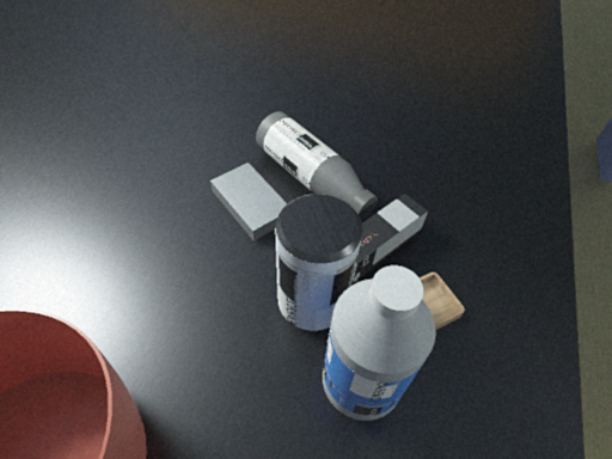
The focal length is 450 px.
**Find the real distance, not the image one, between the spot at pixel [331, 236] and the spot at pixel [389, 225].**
Approx. 0.132 m.

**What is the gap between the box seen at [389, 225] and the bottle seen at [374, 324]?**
Approx. 0.060 m.

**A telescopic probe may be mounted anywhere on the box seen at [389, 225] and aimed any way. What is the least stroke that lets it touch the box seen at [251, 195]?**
Approx. 0.070 m.

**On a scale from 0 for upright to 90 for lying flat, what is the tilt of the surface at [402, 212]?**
Approx. 90°.

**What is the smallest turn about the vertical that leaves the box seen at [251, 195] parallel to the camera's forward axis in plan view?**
Approx. 39°.

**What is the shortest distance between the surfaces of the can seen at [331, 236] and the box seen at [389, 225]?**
Approx. 0.010 m.

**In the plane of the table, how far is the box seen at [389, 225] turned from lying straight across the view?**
Approx. 40°.

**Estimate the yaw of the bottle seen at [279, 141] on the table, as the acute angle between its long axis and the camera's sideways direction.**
Approx. 49°.

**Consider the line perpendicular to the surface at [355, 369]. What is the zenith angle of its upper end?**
Approx. 89°.

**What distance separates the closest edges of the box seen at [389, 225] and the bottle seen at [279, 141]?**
Approx. 0.016 m.

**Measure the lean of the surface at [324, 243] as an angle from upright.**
Approx. 90°.

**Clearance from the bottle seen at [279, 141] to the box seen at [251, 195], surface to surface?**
Approx. 0.028 m.

